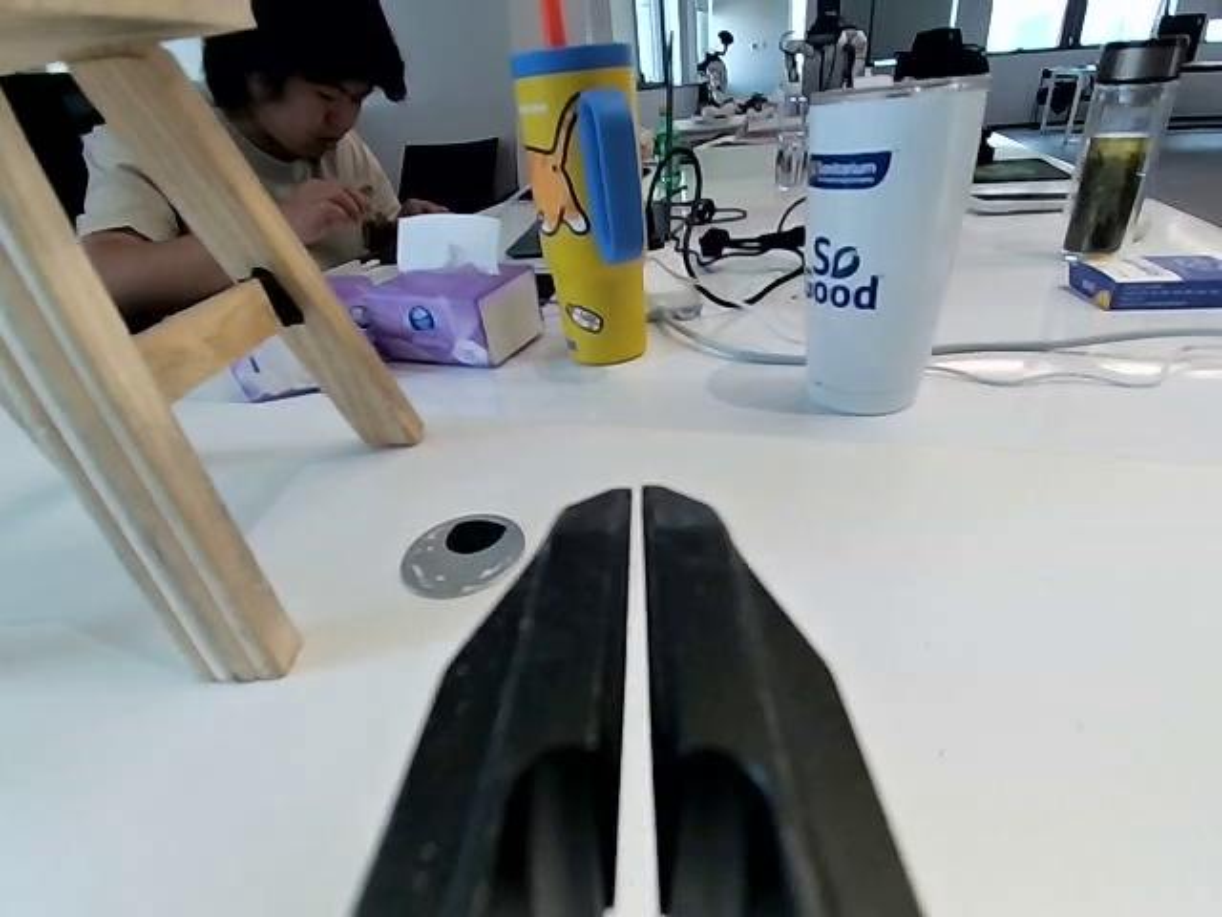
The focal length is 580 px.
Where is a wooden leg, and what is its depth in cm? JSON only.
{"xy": [142, 94], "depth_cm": 22.7}
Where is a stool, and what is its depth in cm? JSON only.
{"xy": [90, 390], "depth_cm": 16.7}
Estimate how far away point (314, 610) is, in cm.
25.5
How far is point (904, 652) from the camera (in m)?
0.207
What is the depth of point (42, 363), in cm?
15.9
